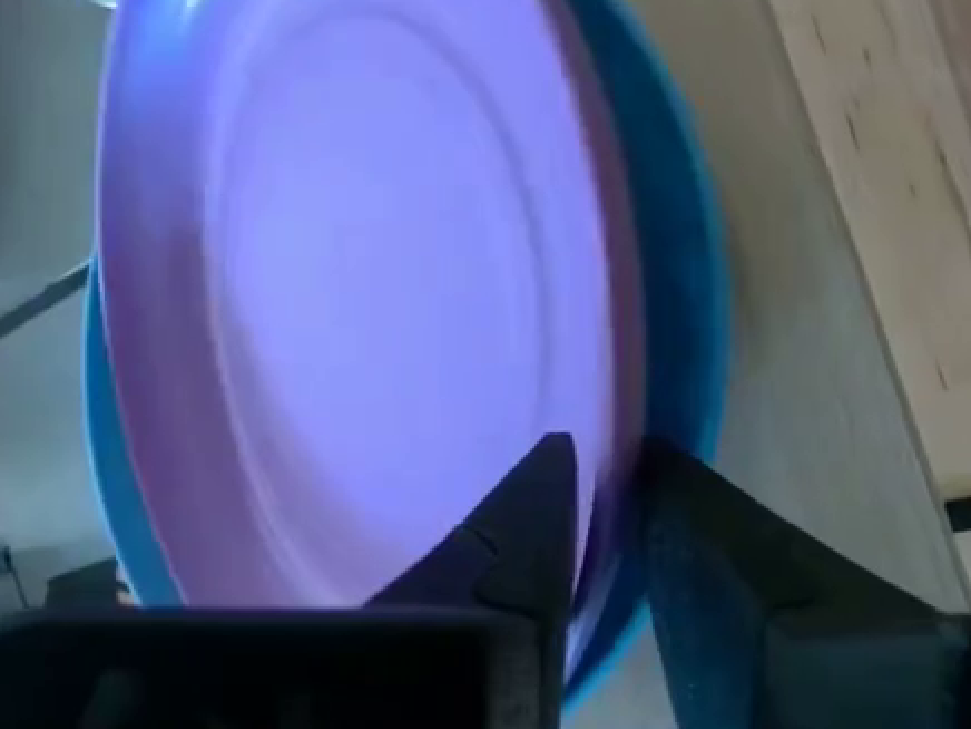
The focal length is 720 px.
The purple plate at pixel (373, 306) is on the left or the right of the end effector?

Left, judging by the image.

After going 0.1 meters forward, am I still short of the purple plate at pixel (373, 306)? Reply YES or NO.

NO

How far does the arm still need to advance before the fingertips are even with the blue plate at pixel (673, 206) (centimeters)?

Still 1.2 centimeters.

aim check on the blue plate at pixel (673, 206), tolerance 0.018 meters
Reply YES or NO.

NO

